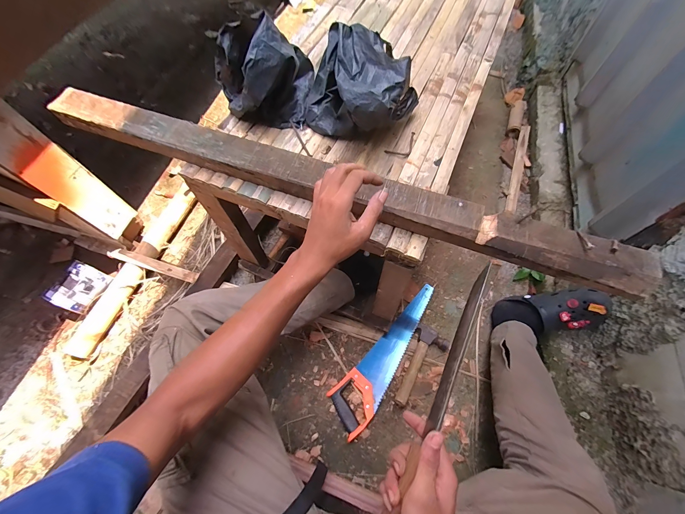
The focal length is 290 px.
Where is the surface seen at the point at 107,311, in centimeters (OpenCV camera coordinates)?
(-68.7, 16.1, 84.2)

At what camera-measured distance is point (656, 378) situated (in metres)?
0.558

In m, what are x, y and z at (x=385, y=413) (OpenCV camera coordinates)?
(0.109, 0.397, 0.729)

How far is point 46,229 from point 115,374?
0.671 meters

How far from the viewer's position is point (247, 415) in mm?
455

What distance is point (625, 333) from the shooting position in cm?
63.5

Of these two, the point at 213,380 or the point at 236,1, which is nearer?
the point at 213,380

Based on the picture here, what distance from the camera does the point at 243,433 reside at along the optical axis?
1.442ft

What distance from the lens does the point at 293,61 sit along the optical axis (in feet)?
1.641

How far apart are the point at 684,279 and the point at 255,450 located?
811 mm

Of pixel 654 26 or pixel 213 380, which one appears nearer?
pixel 213 380

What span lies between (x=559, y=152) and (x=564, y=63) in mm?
461

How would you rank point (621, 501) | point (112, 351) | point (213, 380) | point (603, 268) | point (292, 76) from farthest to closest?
1. point (112, 351)
2. point (621, 501)
3. point (292, 76)
4. point (603, 268)
5. point (213, 380)

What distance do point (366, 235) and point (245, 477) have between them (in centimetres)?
38.5

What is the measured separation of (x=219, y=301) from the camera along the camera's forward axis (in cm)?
54.5

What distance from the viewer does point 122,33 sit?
1.678m

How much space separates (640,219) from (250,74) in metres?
0.878

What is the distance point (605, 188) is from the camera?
784 mm

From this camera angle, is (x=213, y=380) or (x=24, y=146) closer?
(x=213, y=380)

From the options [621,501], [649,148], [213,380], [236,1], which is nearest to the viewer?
[213,380]

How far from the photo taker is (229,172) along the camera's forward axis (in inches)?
19.68

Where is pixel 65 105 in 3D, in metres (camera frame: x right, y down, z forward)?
(-0.519, -0.284, 0.540)

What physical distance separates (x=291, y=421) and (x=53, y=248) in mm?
1017
